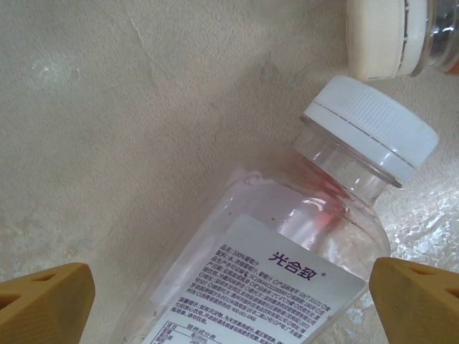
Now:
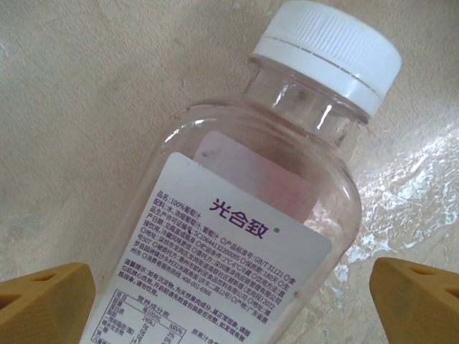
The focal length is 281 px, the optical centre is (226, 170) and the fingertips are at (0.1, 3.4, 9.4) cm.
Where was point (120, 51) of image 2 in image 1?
[165, 111]
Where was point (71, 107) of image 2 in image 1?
[123, 154]
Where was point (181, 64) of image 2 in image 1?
[215, 123]
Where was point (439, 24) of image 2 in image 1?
[453, 96]
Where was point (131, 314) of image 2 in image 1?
[179, 339]
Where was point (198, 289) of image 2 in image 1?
[245, 317]
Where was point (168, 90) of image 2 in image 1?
[203, 144]
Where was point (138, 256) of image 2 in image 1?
[192, 295]
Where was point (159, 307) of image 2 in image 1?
[207, 331]
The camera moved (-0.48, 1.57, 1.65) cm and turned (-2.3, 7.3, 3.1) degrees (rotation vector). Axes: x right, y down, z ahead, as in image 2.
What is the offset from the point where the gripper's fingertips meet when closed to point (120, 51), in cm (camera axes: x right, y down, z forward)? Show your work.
Match in image 1: (165, 111)
Lens distortion: small
Corrected for the turn = (165, 111) rotated by (2.3, -7.3, -3.1) degrees = (122, 101)
Parallax in y = 101 − 51 = 50 px
Pixels from centre = 101 − 170 = -69 px
Depth = (focal length × move down − pixels from centre × move ahead) ÷ parallax = (281 × 1.57 − (-69) × 1.65) ÷ 50 = (441.17 − (-113.85)) ÷ 50 = 555.02 ÷ 50 = 11.1 cm
Right of the camera ≈ -4.3 cm
Down from the camera ≈ -4.8 cm
From the fingertips = (right, down, depth) − fingertips = (-4.3, -4.8, 11.1) − (0.1, 3.4, 9.4) = (-4.4, -8.2, 1.7) cm
Between the fingers? no
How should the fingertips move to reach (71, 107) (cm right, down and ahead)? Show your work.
Match in image 1: (123, 154)
Lens distortion: small
Corrected for the turn = (123, 154) rotated by (2.3, -7.3, -3.1) degrees = (79, 148)
Parallax in y = 148 − 107 = 41 px
Pixels from centre = 148 − 170 = -22 px
Depth = (focal length × move down − pixels from centre × move ahead) ÷ parallax = (281 × 1.57 − (-22) × 1.65) ÷ 41 = (441.17 − (-36.3)) ÷ 41 = 477.47 ÷ 41 = 11.6 cm
Right of the camera = (x − centre x) × depth ÷ focal length = (71 − 226) × 11.6 ÷ 281 = -6.4 cm
Down from the camera = (y − centre y) × depth ÷ focal length = (107 − 170) × 11.6 ÷ 281 = -2.6 cm
From the fingertips = (right, down, depth) − fingertips = (-6.4, -2.6, 11.6) − (0.1, 3.4, 9.4) = (-6.5, -6.0, 2.2) cm
Between the fingers? no
